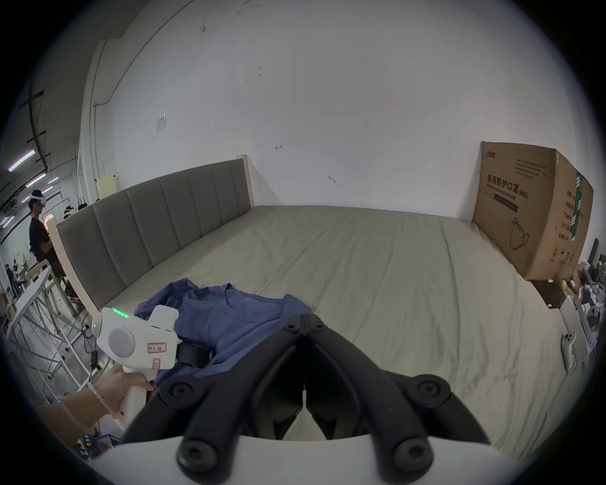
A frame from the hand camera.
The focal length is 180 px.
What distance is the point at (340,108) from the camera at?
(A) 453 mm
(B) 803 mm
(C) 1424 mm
B
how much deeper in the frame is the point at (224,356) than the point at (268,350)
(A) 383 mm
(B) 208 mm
B
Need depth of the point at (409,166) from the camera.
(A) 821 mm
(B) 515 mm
A
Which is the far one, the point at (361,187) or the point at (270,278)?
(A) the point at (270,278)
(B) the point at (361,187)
B
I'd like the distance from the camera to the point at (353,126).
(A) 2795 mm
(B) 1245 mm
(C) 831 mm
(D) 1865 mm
C
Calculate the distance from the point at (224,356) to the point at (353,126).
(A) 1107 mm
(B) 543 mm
A
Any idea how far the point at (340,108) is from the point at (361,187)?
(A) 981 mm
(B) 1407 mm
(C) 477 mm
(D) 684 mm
C
